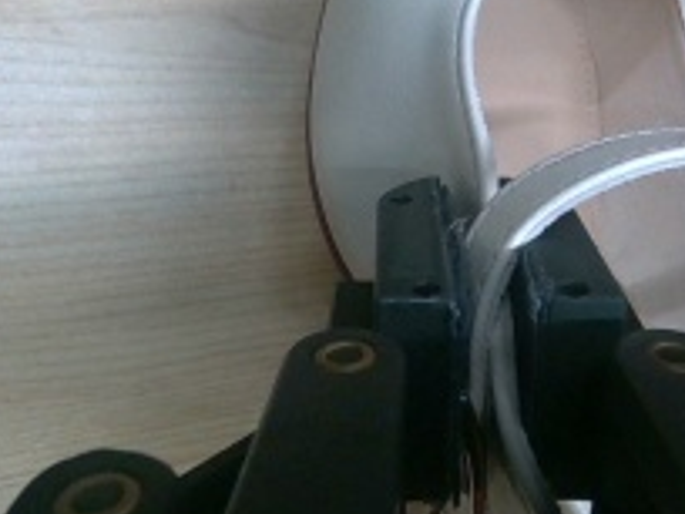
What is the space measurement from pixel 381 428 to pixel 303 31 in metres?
0.14

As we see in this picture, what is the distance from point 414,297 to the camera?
79 mm

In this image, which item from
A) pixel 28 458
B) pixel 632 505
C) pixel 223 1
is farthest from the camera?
pixel 223 1

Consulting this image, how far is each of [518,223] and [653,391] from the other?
0.099 ft

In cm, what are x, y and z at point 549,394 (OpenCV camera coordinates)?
(2.3, 1.5, 8.0)

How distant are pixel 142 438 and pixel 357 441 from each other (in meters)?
0.11

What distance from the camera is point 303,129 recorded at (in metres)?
0.18

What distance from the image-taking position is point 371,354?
0.244 feet

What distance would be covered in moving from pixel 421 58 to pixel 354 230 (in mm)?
34

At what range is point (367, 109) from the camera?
135 millimetres

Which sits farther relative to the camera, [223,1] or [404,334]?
[223,1]

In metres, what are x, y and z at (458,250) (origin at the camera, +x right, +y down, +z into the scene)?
(0.015, -0.001, 0.095)

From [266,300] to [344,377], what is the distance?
99mm

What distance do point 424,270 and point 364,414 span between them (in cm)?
2.3

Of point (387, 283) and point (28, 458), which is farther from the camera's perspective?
point (28, 458)

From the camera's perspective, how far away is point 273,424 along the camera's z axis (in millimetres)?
65

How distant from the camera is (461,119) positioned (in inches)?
4.55

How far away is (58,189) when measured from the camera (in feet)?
0.53

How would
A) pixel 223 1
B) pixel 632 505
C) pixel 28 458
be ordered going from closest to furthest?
pixel 632 505
pixel 28 458
pixel 223 1

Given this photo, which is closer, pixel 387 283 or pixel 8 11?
pixel 387 283

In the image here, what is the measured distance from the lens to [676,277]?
15.1cm

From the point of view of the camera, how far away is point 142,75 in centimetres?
16.8

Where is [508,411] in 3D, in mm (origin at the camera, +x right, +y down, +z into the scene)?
(19, 18, 84)
